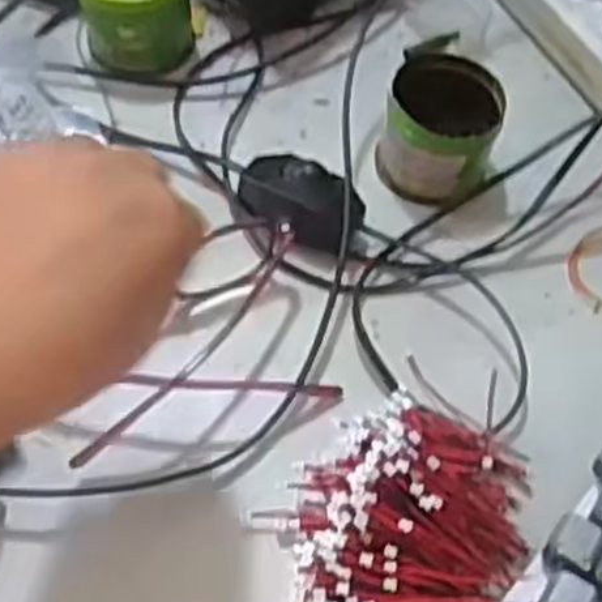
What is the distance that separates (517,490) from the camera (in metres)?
0.415

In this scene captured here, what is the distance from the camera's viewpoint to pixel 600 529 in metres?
0.377

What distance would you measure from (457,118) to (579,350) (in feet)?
0.416

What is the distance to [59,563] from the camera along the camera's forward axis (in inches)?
15.46

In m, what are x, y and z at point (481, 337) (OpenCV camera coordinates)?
(0.086, 0.018, 0.458)

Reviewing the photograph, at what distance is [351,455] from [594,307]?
0.503 ft

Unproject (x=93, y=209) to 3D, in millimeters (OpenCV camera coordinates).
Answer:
(-58, -25, 276)

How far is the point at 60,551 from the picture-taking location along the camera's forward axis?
0.395 metres

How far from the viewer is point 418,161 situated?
18.81 inches

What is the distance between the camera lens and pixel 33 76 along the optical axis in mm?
499

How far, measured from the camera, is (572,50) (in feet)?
1.760

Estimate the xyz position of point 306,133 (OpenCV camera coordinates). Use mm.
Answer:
(3, -87, 514)

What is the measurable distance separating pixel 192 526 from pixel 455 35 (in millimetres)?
316

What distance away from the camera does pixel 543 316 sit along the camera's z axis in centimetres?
46.5

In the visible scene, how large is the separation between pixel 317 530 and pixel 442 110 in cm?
21.3

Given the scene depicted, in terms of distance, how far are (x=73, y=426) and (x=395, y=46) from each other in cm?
28.3

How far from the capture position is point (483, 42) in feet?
1.829

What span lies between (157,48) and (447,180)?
0.555 ft
